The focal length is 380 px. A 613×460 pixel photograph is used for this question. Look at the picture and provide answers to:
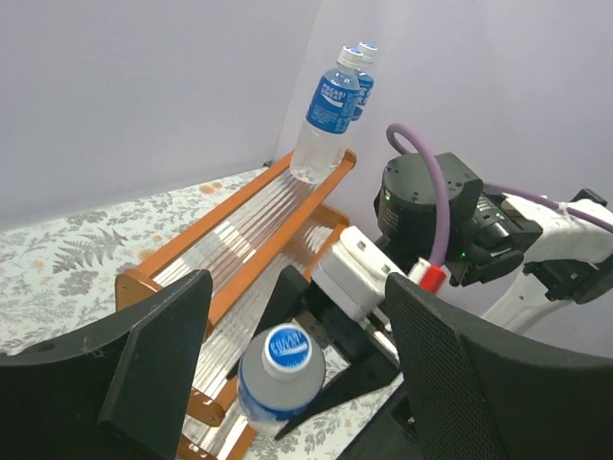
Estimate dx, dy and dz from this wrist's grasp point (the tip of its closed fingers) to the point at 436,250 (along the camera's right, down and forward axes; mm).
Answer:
(85, -8, 79)

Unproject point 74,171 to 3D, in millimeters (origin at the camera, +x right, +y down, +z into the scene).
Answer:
(-472, -131, 782)

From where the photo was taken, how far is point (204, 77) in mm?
867

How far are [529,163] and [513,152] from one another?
0.036 meters

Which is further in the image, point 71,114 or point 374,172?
point 374,172

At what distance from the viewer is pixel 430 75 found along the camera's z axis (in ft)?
2.728

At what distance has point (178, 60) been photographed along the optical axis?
0.798 meters

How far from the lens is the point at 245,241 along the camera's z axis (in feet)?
1.551

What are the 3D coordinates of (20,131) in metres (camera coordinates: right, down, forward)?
(-0.501, -0.183, 0.668)

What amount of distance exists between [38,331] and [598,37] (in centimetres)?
105.1

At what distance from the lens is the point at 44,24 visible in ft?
1.971

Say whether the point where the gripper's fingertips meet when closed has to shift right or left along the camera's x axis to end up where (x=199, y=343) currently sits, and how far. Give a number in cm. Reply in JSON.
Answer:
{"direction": "left", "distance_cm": 3.5}

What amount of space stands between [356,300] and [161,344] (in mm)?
131

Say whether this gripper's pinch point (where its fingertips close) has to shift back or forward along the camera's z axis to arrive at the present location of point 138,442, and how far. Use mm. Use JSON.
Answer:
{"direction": "back", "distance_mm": 63}

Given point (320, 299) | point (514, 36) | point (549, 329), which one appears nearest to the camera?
point (320, 299)

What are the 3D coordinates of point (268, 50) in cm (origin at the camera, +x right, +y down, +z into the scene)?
(-7.7, -46.6, 95.0)

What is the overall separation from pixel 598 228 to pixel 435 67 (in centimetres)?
55.5

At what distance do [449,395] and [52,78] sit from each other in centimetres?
79.8

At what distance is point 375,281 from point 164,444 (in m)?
0.134

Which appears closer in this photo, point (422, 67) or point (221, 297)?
point (221, 297)

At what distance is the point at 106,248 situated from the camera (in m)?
0.764

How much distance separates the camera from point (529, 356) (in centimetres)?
6.6

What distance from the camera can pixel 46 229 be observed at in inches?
29.69

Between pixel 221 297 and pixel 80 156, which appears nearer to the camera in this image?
pixel 221 297

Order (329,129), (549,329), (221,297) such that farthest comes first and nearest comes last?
(549,329) → (329,129) → (221,297)

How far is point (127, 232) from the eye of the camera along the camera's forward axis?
0.813 meters

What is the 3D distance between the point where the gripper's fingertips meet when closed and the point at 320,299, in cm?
12.4
